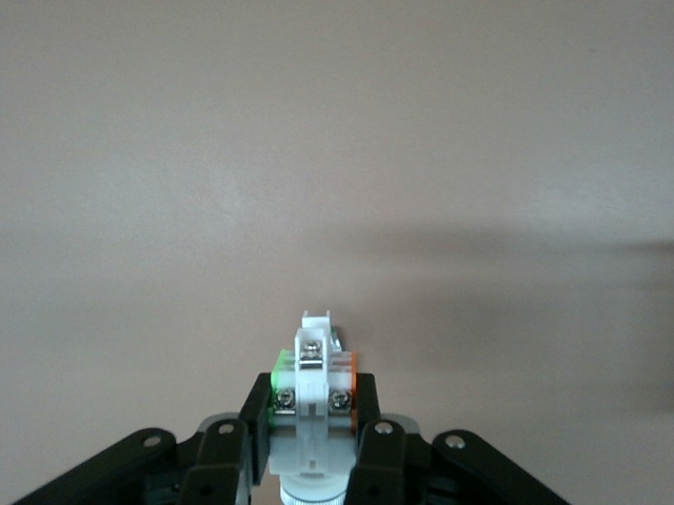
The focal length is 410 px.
Input: What's the 3D distance the spot at pixel (62,215) to the spot at pixel (538,310)?
A) 468 millimetres B) 276 millimetres
Output: A
Input: What's the 3D distance the spot at pixel (77,160) to the spot at pixel (183,118)?
A) 53 millimetres B) 110 millimetres
Output: B
Input: What's the 3D distance the spot at pixel (290,256) to the spot at pixel (631,421)?
A) 116 millimetres B) 378 millimetres C) 64 millimetres D) 209 millimetres
Output: B
